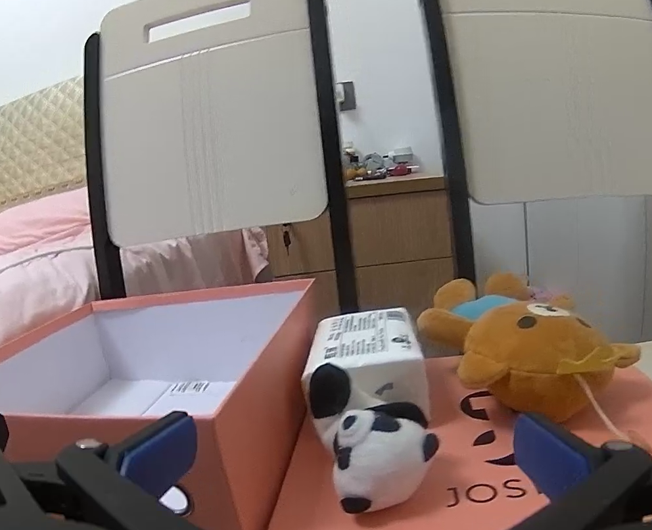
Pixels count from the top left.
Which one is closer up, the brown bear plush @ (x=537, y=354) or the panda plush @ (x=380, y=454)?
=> the panda plush
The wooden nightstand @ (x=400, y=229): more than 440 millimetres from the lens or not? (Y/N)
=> Y
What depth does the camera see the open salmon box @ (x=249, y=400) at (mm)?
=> ~270 millimetres
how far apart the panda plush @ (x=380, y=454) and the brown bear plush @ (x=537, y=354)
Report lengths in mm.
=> ~132 millimetres
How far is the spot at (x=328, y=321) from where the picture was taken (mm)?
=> ~440 millimetres
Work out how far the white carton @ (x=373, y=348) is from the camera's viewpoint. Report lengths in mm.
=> ~355 millimetres
